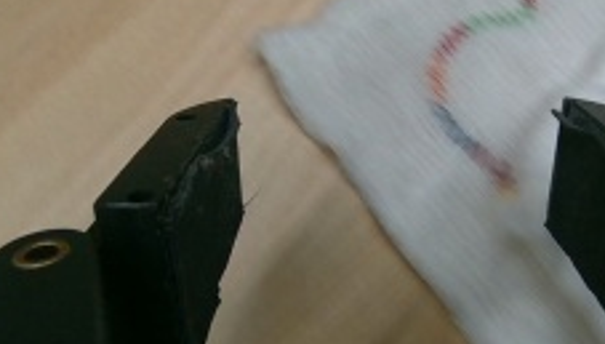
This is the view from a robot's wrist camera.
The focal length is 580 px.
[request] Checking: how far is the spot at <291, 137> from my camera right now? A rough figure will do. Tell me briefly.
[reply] Depth: 13 centimeters.
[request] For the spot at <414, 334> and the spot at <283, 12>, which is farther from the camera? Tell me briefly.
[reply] The spot at <283, 12>, I'd say.
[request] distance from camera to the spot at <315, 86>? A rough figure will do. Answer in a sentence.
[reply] It's roughly 14 centimeters from the lens.
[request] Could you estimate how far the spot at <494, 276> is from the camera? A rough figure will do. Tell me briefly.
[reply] Roughly 12 centimeters from the viewpoint.
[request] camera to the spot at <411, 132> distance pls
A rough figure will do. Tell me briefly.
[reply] About 13 centimeters.
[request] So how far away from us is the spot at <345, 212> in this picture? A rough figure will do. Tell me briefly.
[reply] Close to 12 centimeters.
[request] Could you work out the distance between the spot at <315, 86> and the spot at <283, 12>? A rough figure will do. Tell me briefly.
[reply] Roughly 2 centimeters.
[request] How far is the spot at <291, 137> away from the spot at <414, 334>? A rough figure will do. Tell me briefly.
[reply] Just about 5 centimeters.
